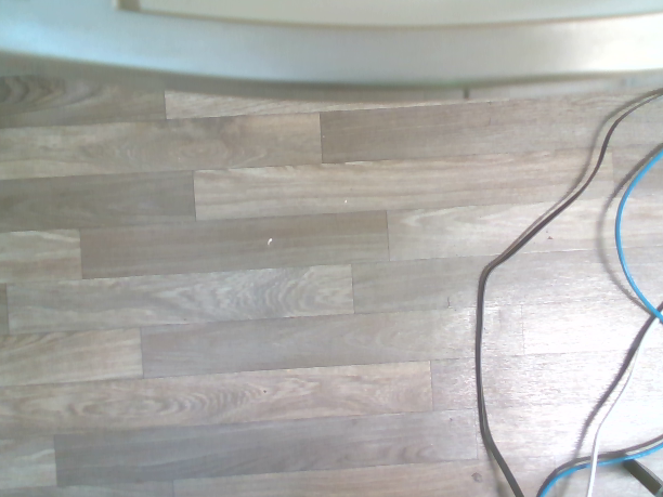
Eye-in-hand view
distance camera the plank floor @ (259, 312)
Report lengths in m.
Around 0.85 m.
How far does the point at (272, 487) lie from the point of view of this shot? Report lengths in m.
Close to 0.86 m.
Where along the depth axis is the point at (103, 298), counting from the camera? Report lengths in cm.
It's roughly 85 cm from the lens.
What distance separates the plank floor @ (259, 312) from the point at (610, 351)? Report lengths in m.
0.45 m or so.
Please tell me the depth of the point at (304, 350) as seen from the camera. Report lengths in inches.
Roughly 33 in from the viewpoint.
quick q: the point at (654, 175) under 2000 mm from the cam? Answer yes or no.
yes
